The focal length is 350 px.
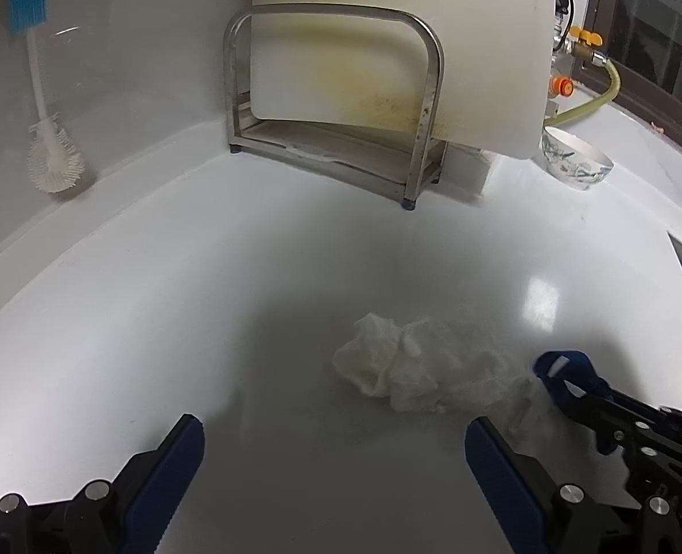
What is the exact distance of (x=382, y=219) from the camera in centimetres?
28.9

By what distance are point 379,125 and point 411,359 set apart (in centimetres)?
20.1

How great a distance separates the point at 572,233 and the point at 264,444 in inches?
14.14

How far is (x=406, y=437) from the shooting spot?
0.156m

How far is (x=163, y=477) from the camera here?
0.071 metres

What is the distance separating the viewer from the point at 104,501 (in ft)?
0.177

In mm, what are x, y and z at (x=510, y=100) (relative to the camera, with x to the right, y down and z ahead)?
(124, -136, 217)

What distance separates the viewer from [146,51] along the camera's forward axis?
0.743ft

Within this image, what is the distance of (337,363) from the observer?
0.171m

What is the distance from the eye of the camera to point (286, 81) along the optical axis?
29.8cm

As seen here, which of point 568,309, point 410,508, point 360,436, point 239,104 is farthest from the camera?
point 239,104

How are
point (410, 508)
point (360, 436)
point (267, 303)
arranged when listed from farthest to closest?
1. point (267, 303)
2. point (360, 436)
3. point (410, 508)

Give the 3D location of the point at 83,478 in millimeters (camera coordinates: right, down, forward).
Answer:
(-129, 95, 118)

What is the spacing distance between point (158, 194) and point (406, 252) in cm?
23.6

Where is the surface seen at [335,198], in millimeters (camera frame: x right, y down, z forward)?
(-5, -70, 307)

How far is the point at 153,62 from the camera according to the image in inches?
9.43

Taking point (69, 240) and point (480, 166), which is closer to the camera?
point (69, 240)

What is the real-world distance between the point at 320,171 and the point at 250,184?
0.070 m

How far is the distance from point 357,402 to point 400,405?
22 millimetres

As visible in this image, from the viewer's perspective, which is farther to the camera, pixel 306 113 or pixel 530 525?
pixel 306 113

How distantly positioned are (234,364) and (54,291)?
0.559 feet

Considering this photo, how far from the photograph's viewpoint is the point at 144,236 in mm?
254

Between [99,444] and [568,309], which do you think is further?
[568,309]
